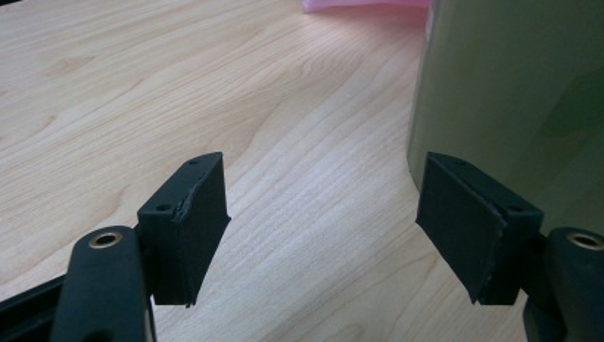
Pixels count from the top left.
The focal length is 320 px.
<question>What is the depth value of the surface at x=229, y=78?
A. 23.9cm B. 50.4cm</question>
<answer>A</answer>
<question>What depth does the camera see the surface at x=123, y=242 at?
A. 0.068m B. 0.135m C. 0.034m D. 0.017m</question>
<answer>A</answer>
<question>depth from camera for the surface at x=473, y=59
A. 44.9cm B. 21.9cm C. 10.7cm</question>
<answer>C</answer>
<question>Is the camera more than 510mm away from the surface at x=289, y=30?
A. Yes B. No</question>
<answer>B</answer>
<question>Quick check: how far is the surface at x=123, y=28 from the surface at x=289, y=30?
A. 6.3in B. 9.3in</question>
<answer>A</answer>
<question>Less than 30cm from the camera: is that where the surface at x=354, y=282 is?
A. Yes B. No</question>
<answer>A</answer>
